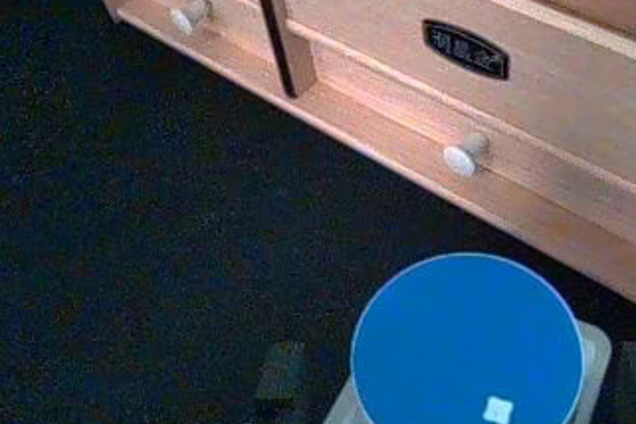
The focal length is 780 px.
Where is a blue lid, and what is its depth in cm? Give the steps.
Pixel: (464, 345)
Endpoints: (353, 362), (581, 362)
Span in the image = 581 - 353 = 228 px
Real span ~ 5.1 cm
Distance = focal length * real span / span in the image = 780 * 5.1 / 228 = 17.4 cm
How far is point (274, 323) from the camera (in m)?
0.248
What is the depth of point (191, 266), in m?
0.264
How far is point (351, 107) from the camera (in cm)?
29.8
